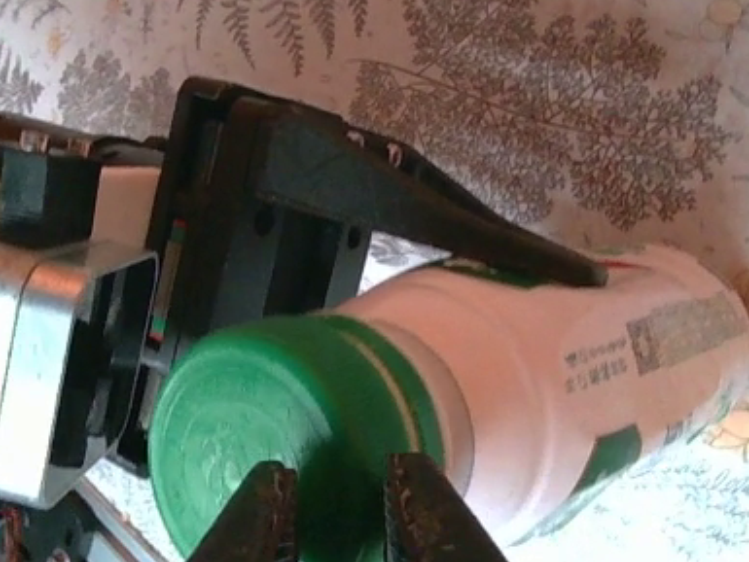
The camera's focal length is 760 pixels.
Q: What is the lateral distance, with direction, from the gripper tips to the green cap at [267, 430]? Round it.
A: Left 1 centimetre
Q: tcp to the white bottle at [578, 352] along the approach axis, how far
Round it.
A: About 4 centimetres
Q: So how far away from us is the green cap at [267, 430] in this picture? Round it.
A: About 10 centimetres
Q: Checking alignment with the white bottle at [578, 352]: does the arm go left or right?
A: Right
